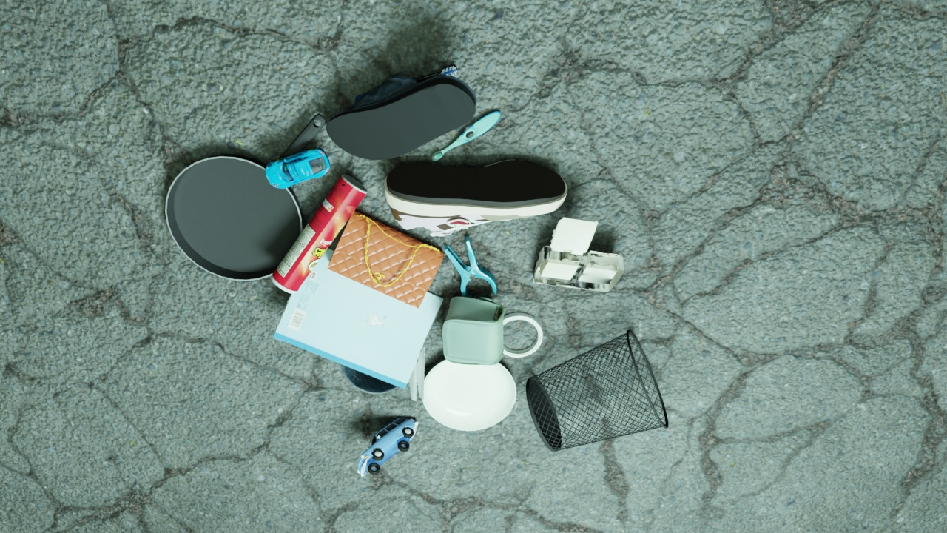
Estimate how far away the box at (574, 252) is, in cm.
113.9
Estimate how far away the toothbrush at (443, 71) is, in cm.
105.8
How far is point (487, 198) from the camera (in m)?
1.062
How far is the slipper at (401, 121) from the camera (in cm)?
103.5
